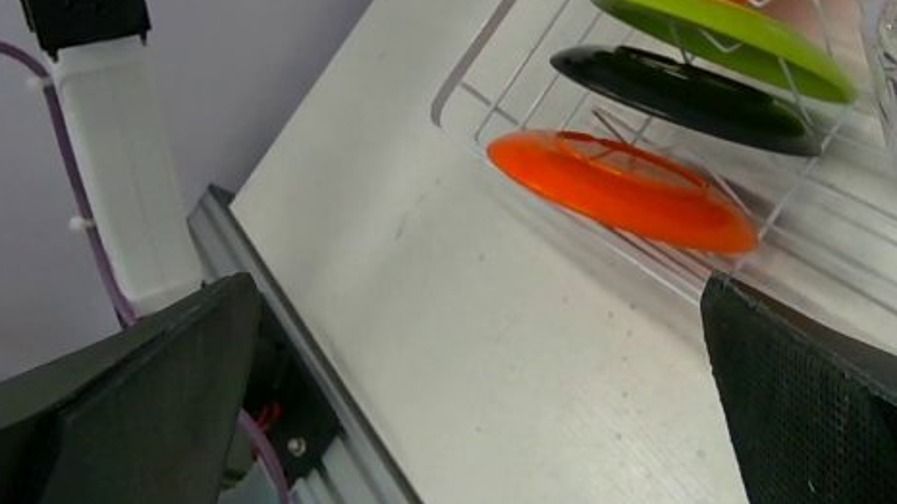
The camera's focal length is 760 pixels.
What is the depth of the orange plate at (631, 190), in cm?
38.0
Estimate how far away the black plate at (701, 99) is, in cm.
38.3
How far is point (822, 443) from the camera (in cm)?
9.4
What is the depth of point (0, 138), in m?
0.724
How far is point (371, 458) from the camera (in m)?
0.539
